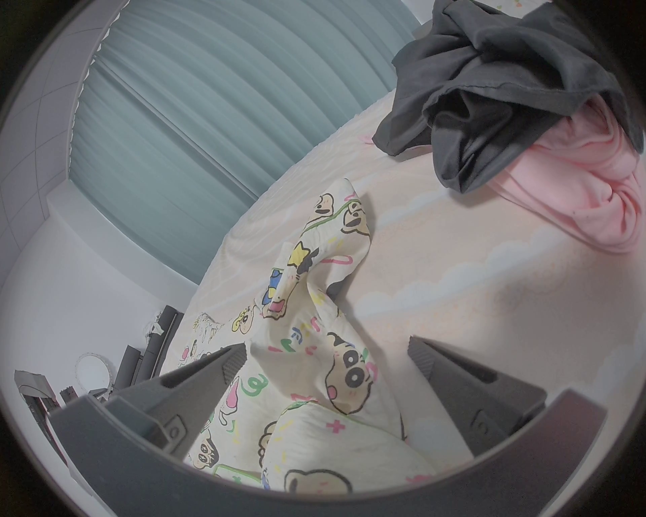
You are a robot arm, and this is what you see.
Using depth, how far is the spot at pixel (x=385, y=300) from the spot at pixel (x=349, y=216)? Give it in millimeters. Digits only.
75
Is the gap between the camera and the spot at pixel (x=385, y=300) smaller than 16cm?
yes
